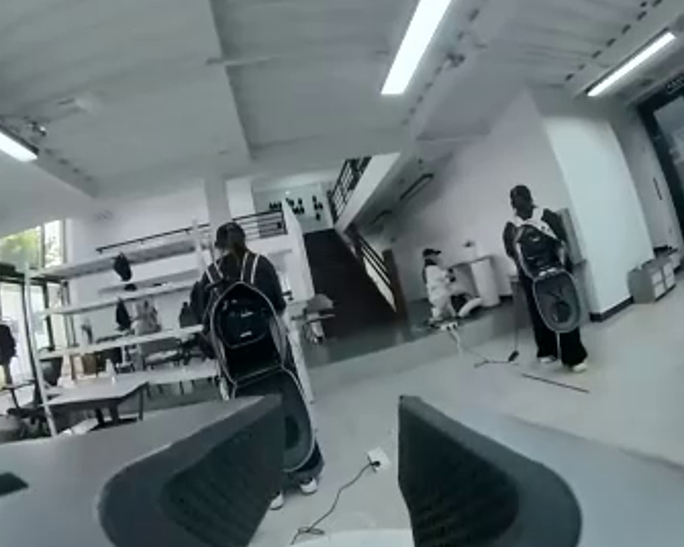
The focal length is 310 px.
> Is the distance from the camera to the surface at (x=346, y=145) greater than the distance to the surface at (x=362, y=92)? Return a boolean.
true
> Quick sanity check: the surface at (x=99, y=401) more than 4 meters out from the camera? Return a boolean.
false
> Range to the surface at (x=617, y=143) in meters? Use a full sentence.
The camera sees the surface at (x=617, y=143) at a depth of 3.09 meters.
> Looking at this photo, what's the depth of the surface at (x=188, y=86) in meters? Use a full sentence.
From where the picture was taken, the surface at (x=188, y=86) is about 2.00 meters away.
> Could you work out the distance between the surface at (x=99, y=401) and the surface at (x=346, y=145) in meters? Use a full sentence.
Going straight from the surface at (x=99, y=401) to the surface at (x=346, y=145) covers 3.43 meters.
> What depth would a depth sensor at the camera report for the surface at (x=211, y=147) in meters? Use a full sentence.
The image puts the surface at (x=211, y=147) at a depth of 2.95 meters.
> depth of the surface at (x=368, y=468)
(Unit: meters) Use a full sentence.
In this image, the depth of the surface at (x=368, y=468) is roughly 1.64 meters.
> Between the surface at (x=211, y=147) and the surface at (x=617, y=143), what's the distance in meters? Reply in plain English.
Straight-line distance, the surface at (x=211, y=147) to the surface at (x=617, y=143): 5.12 meters.
